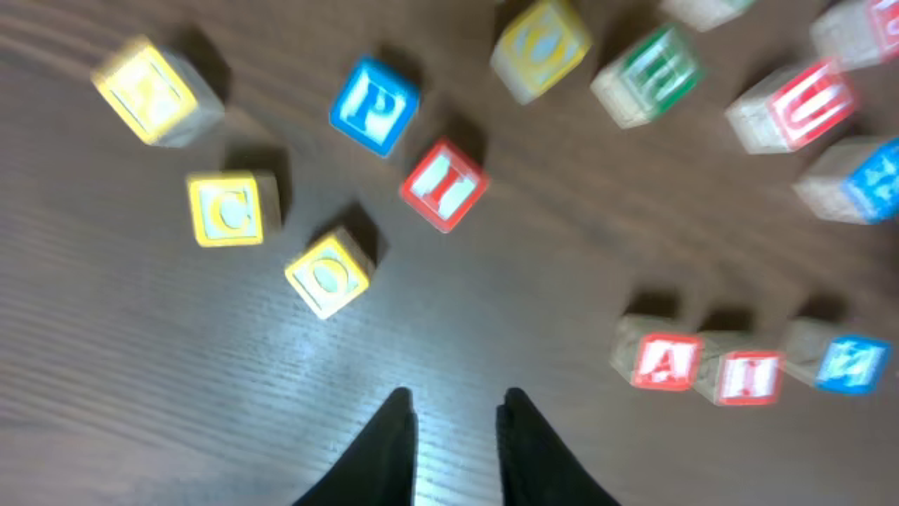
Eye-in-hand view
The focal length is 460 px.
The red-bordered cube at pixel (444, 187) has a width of 3.0 cm.
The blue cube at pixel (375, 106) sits 19.9 cm from the camera.
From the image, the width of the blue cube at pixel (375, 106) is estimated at 3.1 cm.
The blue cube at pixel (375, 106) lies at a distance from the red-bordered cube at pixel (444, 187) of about 4.7 cm.
